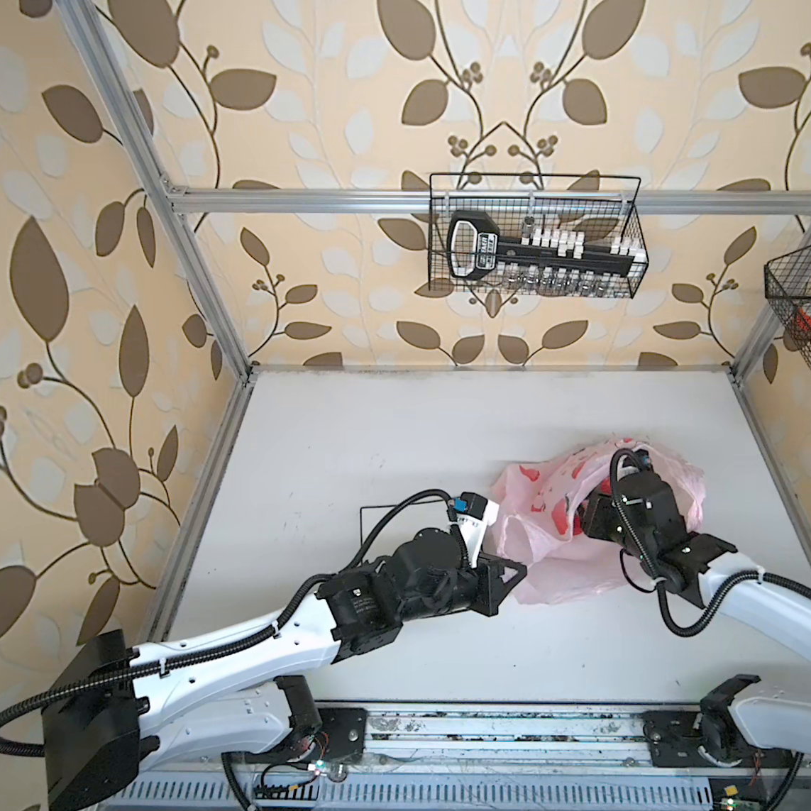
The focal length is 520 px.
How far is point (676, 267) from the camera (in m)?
1.057
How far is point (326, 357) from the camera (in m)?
1.251
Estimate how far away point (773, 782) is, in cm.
72.8
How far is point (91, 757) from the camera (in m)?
0.400
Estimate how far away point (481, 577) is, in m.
0.642
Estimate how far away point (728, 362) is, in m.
1.256
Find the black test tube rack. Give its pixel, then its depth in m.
(541, 259), 0.866 m
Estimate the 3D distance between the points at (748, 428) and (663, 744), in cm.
67.3
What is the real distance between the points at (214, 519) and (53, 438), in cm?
34.5
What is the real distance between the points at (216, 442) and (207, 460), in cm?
4.7
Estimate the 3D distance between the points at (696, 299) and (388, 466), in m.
0.742
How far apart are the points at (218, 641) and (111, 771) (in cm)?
11.6
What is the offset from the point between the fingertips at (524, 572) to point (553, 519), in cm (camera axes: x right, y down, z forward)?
5.9, -5.3, 10.9
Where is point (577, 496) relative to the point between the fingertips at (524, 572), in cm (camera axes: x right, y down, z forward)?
8.7, -9.7, 6.3
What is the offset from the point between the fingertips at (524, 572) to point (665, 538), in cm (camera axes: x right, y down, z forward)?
17.2, -6.1, -6.2
